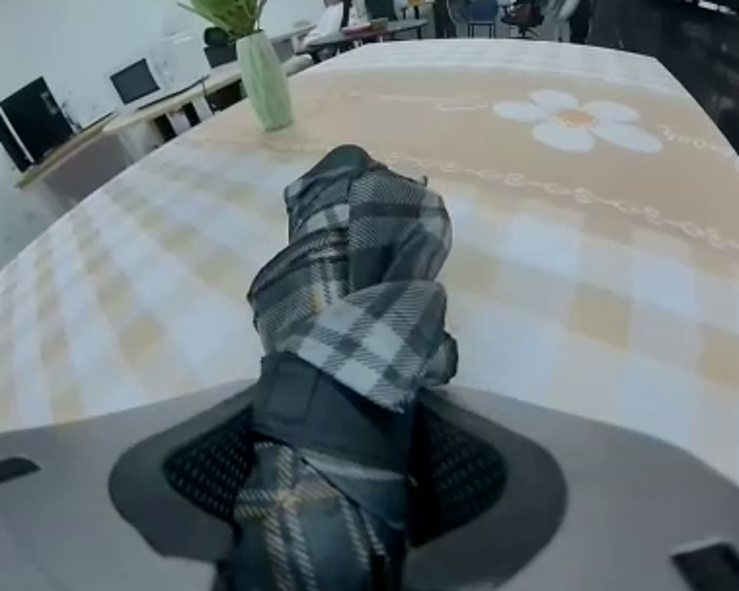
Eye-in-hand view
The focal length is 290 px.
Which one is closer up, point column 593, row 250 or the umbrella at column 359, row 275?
umbrella at column 359, row 275
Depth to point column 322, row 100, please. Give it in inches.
15.1
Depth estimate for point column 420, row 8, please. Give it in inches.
110.2
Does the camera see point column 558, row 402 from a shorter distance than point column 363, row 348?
Nope
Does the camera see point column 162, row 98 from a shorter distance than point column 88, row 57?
Yep
